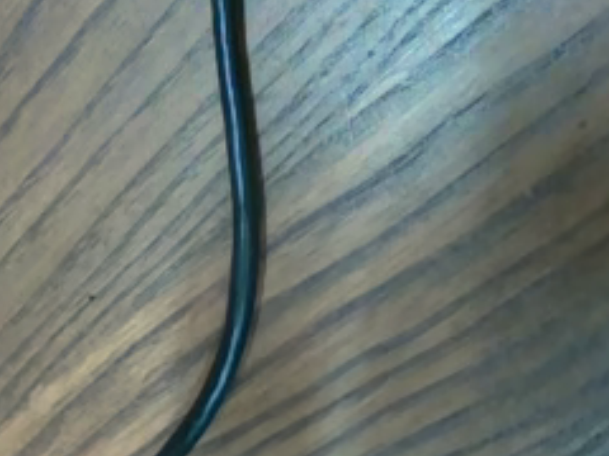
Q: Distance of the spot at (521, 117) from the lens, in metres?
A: Estimated at 0.140 m.
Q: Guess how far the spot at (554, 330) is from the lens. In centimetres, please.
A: Its depth is about 14.3 cm.
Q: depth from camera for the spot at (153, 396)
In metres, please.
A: Estimated at 0.168 m.
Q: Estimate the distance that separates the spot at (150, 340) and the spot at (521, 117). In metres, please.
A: approx 0.083 m
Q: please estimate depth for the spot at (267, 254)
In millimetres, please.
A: 156 mm.
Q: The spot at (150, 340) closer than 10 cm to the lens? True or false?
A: false
